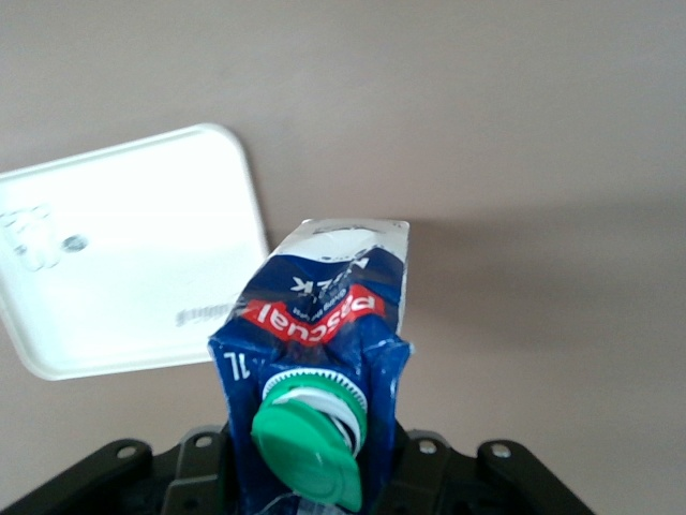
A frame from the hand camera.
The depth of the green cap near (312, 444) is 10.1 centimetres.
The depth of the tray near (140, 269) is 41.3 centimetres.
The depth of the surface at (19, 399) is 48.4 centimetres.
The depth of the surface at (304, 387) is 10.8 centimetres.
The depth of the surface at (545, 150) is 33.5 centimetres.
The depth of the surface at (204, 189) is 38.0 centimetres.
